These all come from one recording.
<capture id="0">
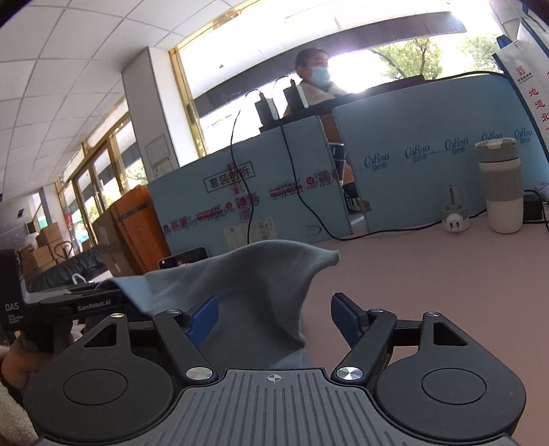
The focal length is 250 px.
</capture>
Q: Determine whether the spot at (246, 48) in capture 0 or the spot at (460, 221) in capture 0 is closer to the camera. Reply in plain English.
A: The spot at (460, 221) in capture 0 is closest.
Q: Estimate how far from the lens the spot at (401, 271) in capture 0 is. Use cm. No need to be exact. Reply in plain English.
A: I'd say 34 cm.
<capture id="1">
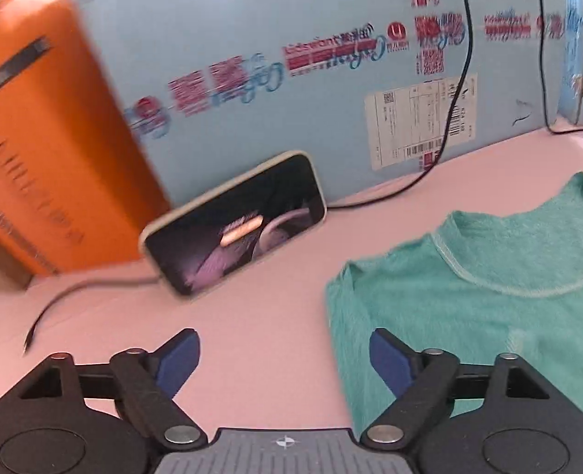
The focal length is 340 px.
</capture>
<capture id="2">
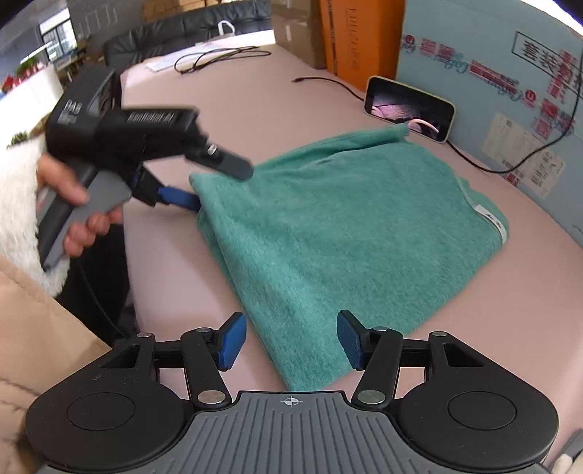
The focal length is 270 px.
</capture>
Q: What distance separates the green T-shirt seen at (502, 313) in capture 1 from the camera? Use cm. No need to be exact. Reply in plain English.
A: 20 cm from the camera.
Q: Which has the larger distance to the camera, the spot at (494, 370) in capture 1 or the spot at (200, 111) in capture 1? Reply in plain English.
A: Looks like the spot at (200, 111) in capture 1.
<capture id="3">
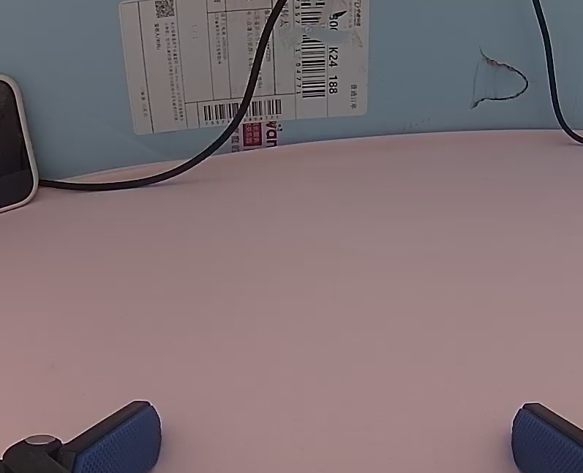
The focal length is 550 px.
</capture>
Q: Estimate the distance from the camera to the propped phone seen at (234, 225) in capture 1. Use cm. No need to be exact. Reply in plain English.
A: I'd estimate 27 cm.
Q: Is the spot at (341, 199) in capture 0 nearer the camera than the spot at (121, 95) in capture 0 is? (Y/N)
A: Y
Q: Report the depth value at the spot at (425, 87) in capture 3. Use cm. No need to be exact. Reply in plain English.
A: The spot at (425, 87) in capture 3 sits about 30 cm away.
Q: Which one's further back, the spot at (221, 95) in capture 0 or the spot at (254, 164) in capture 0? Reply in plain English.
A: The spot at (221, 95) in capture 0 is the farther one.
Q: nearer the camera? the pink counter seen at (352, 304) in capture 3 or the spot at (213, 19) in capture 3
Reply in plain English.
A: It looks like the pink counter seen at (352, 304) in capture 3 is nearer.
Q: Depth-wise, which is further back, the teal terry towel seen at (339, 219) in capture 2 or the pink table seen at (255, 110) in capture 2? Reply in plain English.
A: That's the pink table.
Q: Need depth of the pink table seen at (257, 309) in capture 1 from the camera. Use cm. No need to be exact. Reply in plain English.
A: Roughly 26 cm.
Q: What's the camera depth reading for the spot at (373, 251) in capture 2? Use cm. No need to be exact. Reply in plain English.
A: Around 24 cm.
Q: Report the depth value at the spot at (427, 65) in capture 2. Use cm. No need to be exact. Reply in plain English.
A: Looks like 30 cm.
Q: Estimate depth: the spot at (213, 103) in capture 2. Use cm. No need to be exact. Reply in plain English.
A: Around 45 cm.
